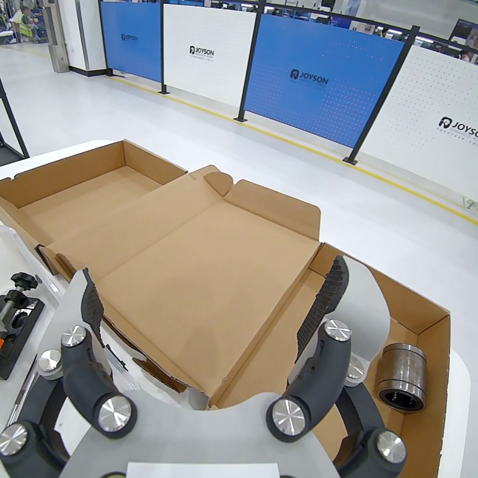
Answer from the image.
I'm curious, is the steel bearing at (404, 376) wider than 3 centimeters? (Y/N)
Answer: Y
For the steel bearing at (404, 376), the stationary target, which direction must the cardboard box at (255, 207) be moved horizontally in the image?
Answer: right
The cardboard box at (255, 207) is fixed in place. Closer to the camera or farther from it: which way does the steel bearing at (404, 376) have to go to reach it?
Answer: farther
